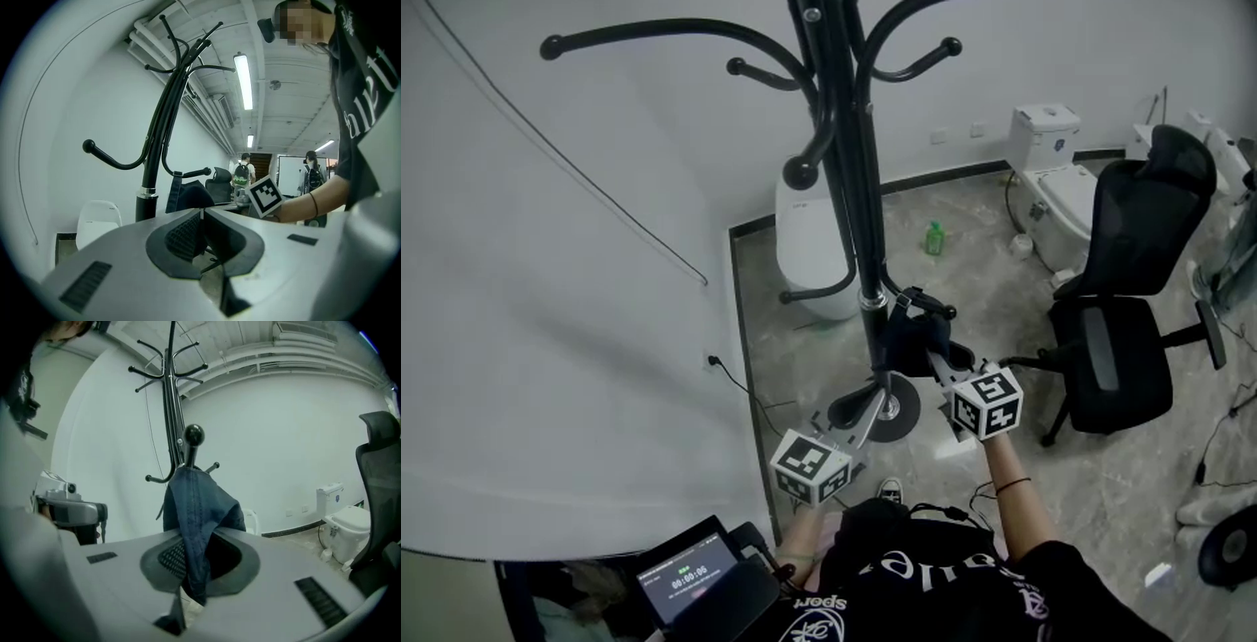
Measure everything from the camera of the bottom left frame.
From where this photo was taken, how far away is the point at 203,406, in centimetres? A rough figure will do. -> 142 cm
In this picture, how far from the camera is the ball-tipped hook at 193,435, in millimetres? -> 92 mm
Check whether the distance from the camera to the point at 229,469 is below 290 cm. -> Yes
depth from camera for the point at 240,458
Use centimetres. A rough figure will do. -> 125 cm
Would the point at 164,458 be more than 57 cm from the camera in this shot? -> Yes
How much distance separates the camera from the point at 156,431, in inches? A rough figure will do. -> 35 in
